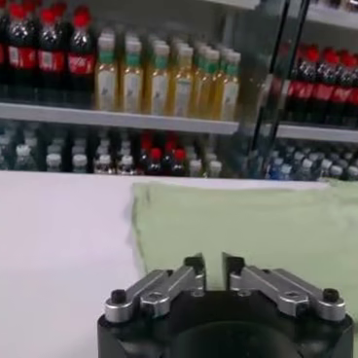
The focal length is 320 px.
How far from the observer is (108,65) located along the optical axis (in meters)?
0.880

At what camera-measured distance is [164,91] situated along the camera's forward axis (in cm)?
92.7

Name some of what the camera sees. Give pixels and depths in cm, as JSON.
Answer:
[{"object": "shirt", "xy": [302, 233], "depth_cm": 38.1}]

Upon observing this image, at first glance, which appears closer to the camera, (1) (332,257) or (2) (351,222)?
(1) (332,257)

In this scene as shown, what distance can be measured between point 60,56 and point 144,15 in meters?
0.409

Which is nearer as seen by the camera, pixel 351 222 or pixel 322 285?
pixel 322 285

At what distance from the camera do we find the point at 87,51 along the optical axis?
2.800 feet

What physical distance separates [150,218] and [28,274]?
0.137 metres

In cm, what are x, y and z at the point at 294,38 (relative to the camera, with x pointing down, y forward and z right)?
(-36.8, 82.0, 30.3)

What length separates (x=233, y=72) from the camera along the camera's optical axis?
95.0cm

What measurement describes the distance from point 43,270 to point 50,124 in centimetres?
93.1

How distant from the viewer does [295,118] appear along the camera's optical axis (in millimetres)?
1059

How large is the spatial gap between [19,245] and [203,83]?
0.761 m

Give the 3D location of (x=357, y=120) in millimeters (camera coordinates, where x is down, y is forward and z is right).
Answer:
(-212, 1111, 644)

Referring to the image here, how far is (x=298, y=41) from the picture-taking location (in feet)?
2.730

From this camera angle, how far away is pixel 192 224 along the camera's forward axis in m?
0.371

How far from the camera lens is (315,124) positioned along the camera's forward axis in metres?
1.080
